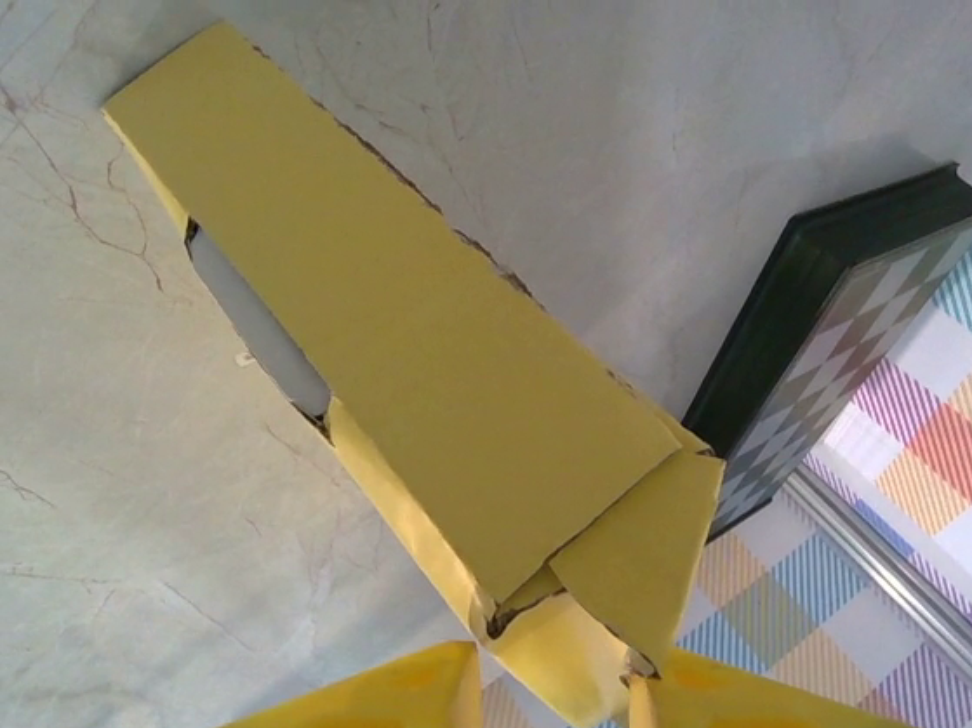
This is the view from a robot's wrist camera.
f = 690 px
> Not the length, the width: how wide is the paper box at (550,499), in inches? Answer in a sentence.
The width of the paper box at (550,499) is 1.5 in.
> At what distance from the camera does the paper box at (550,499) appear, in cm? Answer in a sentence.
Looking through the camera, the paper box at (550,499) is about 8.9 cm away.
